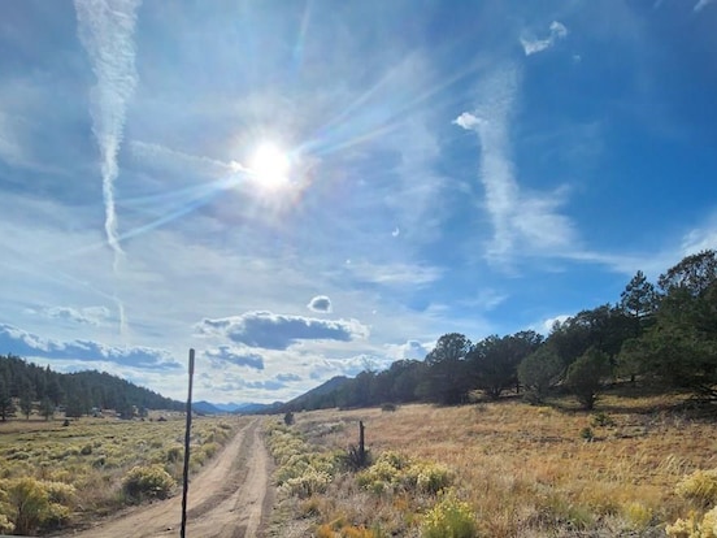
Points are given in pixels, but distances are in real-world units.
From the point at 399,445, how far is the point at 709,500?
19838mm

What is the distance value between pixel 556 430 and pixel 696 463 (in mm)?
14990

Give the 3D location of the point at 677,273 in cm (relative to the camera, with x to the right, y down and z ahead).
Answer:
(3089, 46, 4748)

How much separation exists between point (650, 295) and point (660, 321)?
114 ft

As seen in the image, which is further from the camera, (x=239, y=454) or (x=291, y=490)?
(x=239, y=454)

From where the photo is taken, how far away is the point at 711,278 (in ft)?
138

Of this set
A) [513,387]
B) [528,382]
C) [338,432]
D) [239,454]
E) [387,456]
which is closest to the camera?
[387,456]

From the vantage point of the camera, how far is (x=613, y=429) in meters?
28.5

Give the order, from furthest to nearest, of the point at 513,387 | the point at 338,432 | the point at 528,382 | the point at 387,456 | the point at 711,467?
1. the point at 513,387
2. the point at 528,382
3. the point at 338,432
4. the point at 387,456
5. the point at 711,467

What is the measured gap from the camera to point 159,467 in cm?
1954

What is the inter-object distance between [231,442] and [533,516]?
3649 cm

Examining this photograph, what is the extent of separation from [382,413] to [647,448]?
4580 cm

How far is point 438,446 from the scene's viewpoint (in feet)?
81.9

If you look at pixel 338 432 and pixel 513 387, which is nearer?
pixel 338 432

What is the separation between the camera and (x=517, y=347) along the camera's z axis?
77547 mm

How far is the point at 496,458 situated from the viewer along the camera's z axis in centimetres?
1899

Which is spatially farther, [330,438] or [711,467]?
[330,438]

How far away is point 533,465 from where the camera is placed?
53.6ft

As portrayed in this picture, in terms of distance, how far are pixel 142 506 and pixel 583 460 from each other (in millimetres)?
15197

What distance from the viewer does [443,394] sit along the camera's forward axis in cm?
7773

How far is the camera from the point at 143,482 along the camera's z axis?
17201 mm

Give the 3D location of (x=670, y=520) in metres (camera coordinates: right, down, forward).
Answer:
(4.96, 3.99, 7.77)

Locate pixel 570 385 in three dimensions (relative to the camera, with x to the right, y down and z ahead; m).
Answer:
(18.89, 10.37, 43.44)
